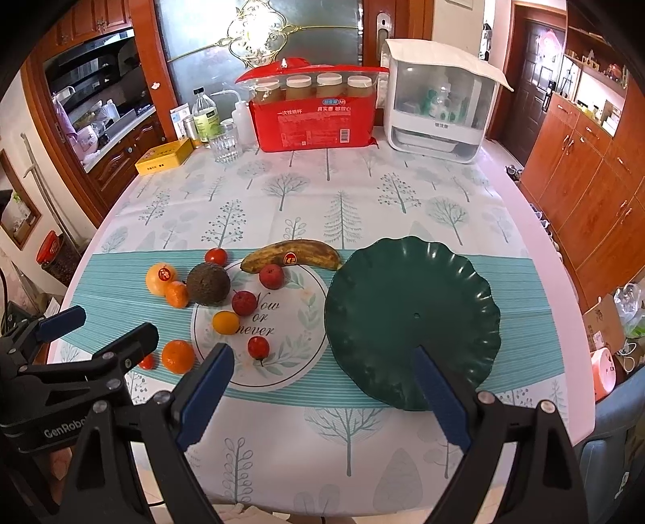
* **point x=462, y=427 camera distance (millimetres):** 63
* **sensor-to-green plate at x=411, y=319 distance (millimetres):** 304
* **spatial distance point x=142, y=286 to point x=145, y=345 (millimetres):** 329
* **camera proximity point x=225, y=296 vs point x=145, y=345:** point x=145, y=345
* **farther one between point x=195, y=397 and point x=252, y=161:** point x=252, y=161
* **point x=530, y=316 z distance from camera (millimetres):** 297
